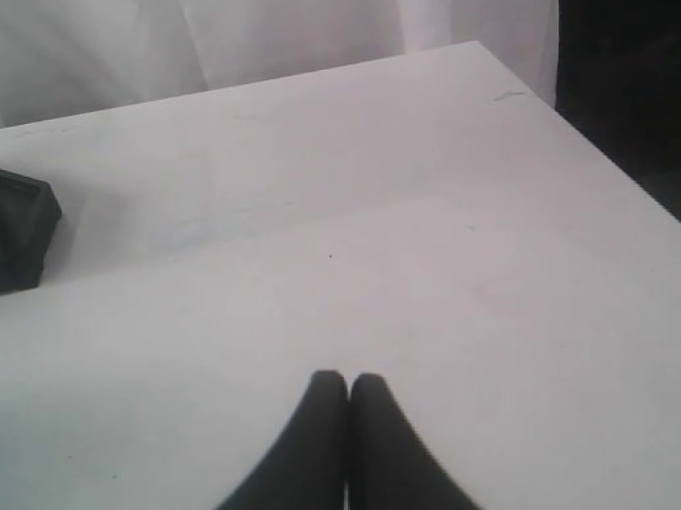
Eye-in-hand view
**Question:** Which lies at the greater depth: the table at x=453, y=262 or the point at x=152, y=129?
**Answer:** The point at x=152, y=129

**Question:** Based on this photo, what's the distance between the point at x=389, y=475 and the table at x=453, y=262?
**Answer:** 33.7 cm

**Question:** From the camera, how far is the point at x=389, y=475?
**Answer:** 8.2 cm

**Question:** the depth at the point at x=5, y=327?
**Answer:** 42.2 cm

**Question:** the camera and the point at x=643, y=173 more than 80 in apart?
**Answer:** Nope

